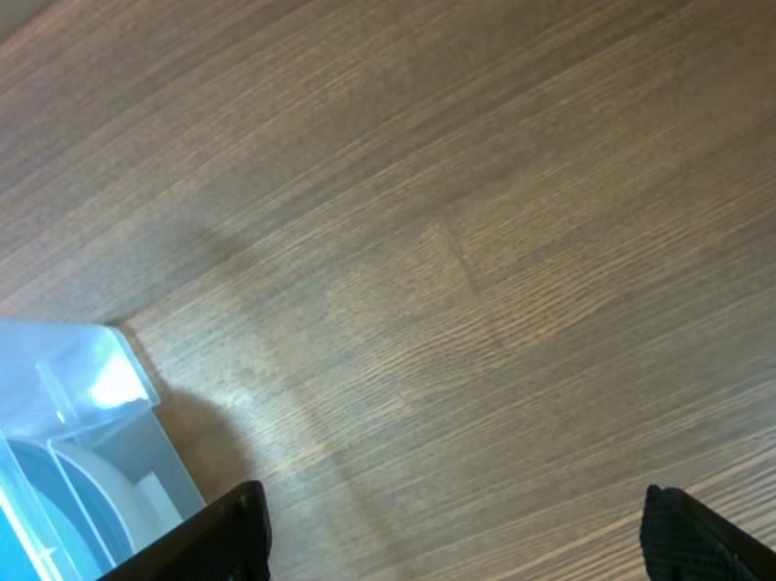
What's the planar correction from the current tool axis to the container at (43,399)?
0.240 m to the left, 0.104 m down

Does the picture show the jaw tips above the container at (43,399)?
No

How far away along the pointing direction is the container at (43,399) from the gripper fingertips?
Roughly 0.184 m

